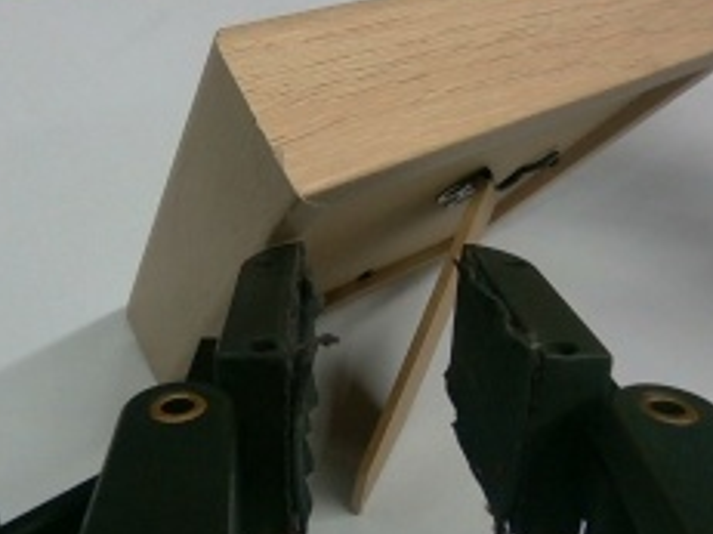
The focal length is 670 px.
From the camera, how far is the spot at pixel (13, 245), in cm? 21.0
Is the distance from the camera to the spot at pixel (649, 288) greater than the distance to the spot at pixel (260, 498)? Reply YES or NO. YES
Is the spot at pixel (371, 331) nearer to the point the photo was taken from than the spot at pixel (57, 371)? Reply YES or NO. NO
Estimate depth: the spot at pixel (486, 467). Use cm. 8.8
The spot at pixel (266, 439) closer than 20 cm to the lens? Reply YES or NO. YES
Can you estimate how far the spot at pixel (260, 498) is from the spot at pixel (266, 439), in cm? 0.8
